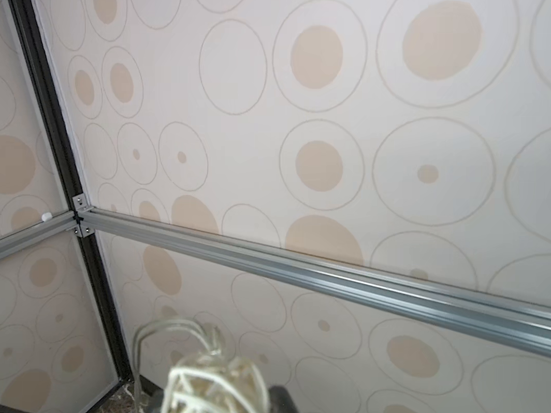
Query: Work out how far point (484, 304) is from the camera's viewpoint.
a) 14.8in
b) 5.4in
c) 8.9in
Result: a
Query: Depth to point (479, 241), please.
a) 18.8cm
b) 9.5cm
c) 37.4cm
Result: c
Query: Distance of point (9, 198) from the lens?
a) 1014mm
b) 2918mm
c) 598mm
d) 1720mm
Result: c
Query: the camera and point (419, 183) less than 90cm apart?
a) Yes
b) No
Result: a
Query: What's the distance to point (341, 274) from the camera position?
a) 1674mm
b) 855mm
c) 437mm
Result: c
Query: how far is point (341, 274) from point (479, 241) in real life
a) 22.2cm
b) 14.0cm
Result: b
